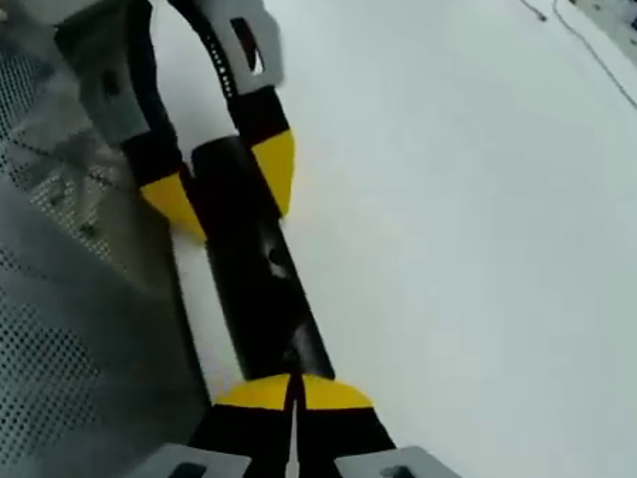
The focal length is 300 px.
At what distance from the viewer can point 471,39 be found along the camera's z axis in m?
0.250

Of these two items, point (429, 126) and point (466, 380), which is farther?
point (429, 126)

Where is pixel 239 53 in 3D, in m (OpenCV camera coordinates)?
(-0.031, -0.076, 0.102)

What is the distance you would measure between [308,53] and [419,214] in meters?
0.169

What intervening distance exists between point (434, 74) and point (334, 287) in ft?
0.661

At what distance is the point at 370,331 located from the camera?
0.146 metres

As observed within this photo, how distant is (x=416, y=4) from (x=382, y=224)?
1.026ft

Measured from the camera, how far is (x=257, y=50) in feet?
0.345

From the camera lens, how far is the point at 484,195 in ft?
0.578

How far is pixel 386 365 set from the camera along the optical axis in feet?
0.460

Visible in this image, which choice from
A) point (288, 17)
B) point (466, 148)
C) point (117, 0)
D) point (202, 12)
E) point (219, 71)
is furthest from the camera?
point (288, 17)

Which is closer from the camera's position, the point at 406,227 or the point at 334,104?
the point at 406,227

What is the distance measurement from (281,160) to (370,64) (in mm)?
151

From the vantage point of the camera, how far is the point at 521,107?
0.695 ft

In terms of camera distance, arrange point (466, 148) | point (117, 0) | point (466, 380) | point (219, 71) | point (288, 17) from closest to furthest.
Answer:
1. point (117, 0)
2. point (219, 71)
3. point (466, 380)
4. point (466, 148)
5. point (288, 17)

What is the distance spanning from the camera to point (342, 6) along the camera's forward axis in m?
0.262

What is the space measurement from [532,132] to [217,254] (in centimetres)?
26.5

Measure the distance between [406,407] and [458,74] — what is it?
0.263 metres

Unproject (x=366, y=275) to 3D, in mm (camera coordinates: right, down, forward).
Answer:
(26, 20, 157)

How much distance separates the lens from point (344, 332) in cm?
14.6

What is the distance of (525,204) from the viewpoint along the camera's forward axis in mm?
175

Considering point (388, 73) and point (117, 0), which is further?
point (388, 73)

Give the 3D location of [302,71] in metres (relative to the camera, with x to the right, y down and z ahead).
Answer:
(-0.010, -0.134, 0.214)
